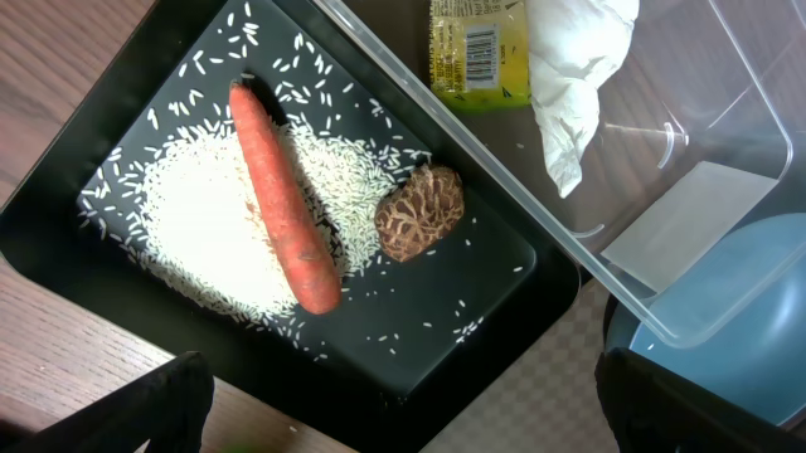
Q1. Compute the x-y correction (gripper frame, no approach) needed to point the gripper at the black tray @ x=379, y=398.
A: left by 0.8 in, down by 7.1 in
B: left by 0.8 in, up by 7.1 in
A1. A: left by 0.8 in, down by 7.1 in

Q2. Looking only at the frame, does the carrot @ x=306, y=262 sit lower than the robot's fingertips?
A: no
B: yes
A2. A: no

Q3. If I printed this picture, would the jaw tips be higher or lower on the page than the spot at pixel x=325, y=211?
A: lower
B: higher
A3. A: lower

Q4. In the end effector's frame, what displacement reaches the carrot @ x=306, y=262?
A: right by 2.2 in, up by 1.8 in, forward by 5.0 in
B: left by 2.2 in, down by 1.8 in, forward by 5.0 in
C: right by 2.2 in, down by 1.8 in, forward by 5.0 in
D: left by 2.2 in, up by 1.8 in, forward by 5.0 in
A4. B: left by 2.2 in, down by 1.8 in, forward by 5.0 in

